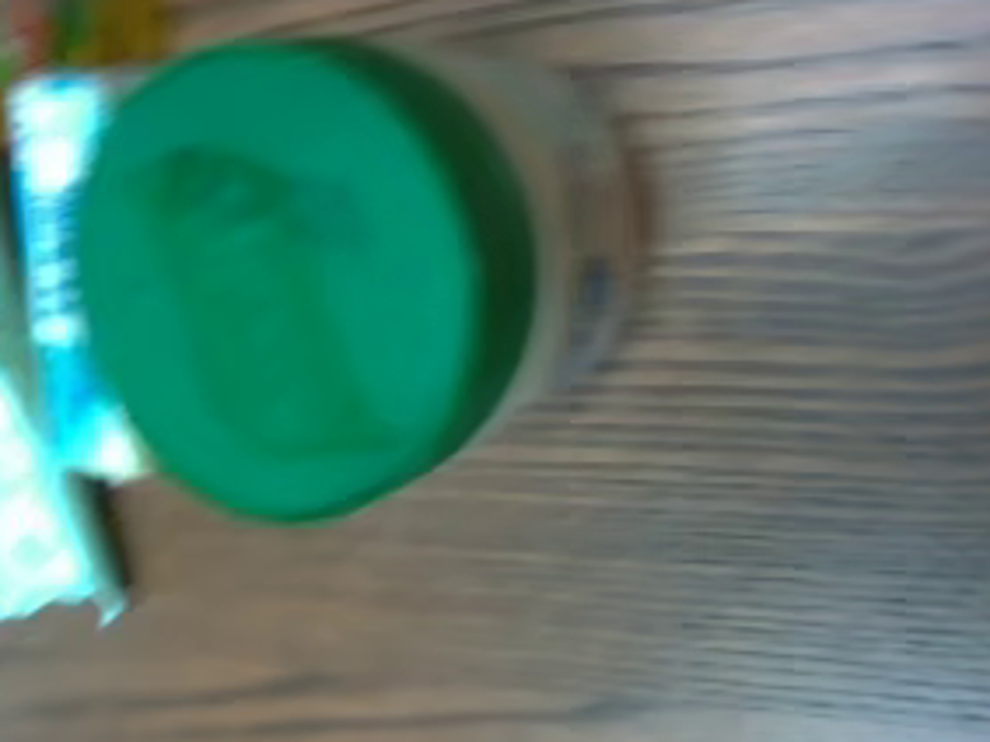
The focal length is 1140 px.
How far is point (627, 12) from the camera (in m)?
0.198
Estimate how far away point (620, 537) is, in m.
0.227
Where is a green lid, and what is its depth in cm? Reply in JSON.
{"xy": [302, 260], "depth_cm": 14.9}
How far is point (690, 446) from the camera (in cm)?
21.5
